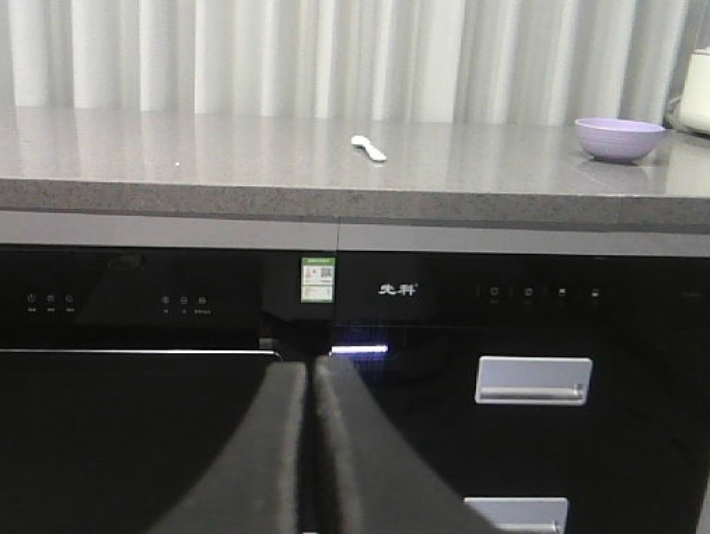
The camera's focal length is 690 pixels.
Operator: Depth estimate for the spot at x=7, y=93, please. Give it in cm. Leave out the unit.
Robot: 143.5
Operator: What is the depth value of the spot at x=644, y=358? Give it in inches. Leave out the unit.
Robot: 41.0
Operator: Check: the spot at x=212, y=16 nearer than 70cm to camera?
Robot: no
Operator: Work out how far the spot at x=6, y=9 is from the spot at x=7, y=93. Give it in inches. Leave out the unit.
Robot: 6.8
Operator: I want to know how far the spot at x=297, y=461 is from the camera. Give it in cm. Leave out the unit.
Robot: 8.8
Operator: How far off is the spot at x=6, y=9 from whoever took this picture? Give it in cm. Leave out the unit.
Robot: 136.8
